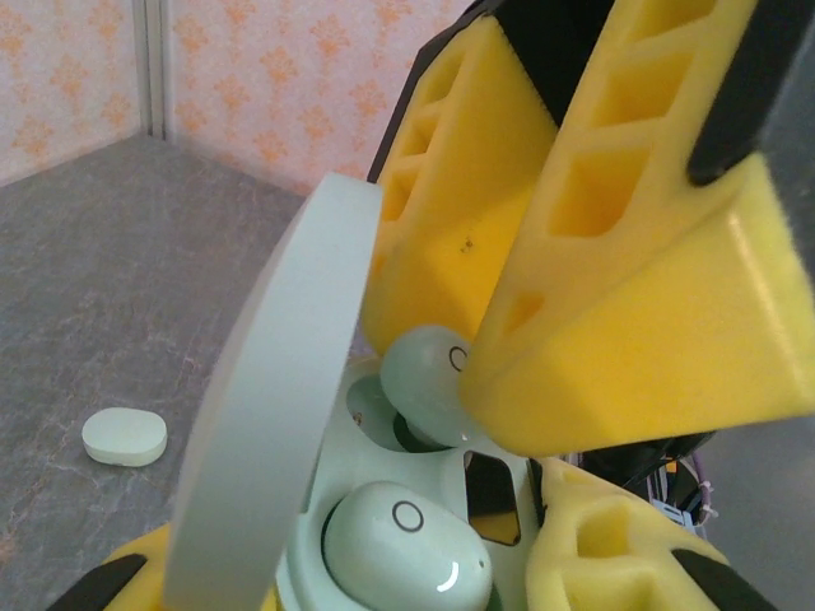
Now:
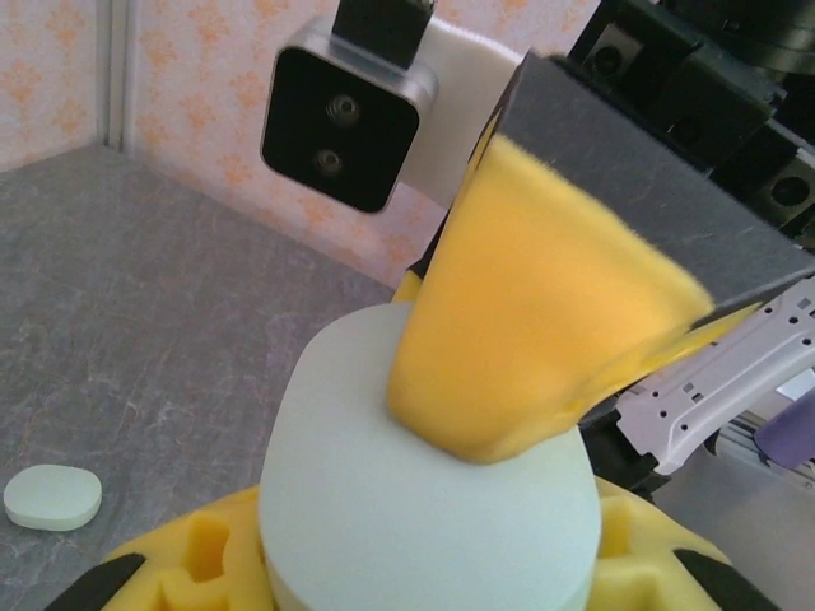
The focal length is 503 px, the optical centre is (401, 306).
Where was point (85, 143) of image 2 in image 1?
[132, 133]
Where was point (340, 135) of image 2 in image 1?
moved
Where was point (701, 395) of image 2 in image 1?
hidden
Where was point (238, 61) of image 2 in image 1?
[266, 38]
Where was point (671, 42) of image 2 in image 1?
moved
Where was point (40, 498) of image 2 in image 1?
[113, 435]
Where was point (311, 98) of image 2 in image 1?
moved
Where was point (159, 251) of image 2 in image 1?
[205, 225]
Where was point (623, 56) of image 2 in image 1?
moved
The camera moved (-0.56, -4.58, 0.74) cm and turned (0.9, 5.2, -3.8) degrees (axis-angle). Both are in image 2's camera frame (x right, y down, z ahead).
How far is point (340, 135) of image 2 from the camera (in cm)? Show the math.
Same point in image 1: it moved, so can't triangulate
Depth ≈ 14.0 cm
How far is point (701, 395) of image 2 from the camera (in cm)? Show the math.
Same point in image 1: hidden, so can't triangulate
Depth ≈ 40.9 cm
